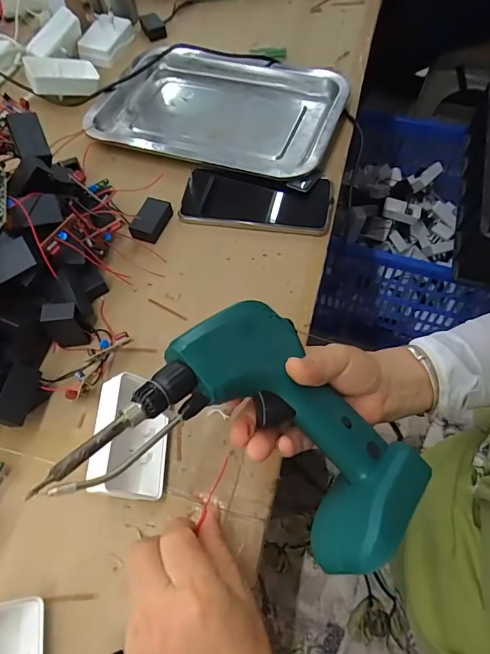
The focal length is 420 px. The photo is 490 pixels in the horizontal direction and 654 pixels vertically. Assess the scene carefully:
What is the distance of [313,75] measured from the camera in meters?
0.568

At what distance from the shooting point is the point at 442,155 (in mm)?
1158

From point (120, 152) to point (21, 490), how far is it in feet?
1.281

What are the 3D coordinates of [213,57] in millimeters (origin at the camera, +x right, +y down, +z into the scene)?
(-45, -376, 588)

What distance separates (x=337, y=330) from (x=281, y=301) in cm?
83.8

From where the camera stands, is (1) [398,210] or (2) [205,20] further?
(1) [398,210]

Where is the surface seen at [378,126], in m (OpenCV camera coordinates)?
(0.355, -0.531, 1.118)

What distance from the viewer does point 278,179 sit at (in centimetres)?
47.5

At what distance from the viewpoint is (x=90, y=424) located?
0.369 meters

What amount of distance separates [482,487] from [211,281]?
29.7 cm

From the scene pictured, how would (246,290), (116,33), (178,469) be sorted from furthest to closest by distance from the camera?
(116,33)
(246,290)
(178,469)

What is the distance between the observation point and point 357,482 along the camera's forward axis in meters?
0.285

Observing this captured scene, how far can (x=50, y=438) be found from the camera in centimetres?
36.2

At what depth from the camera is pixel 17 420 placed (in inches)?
13.71

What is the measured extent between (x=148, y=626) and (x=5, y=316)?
0.268 metres

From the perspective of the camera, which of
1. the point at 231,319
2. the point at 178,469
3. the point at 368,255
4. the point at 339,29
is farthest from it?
the point at 368,255

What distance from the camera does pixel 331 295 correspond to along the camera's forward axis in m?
1.103

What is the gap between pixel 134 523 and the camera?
32.6cm

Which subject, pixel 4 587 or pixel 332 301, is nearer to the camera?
pixel 4 587

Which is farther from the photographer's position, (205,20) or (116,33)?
(205,20)

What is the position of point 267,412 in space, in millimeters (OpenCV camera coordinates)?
(15, 56, 276)

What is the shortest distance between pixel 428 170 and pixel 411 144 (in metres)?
0.093

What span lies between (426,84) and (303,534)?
1.309 m
